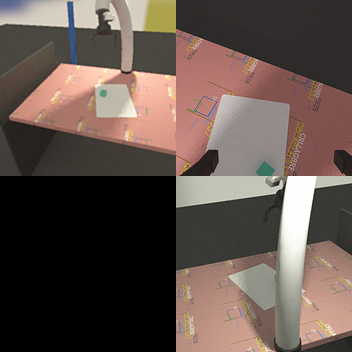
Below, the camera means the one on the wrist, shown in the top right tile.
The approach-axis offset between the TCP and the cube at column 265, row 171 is 212 mm.
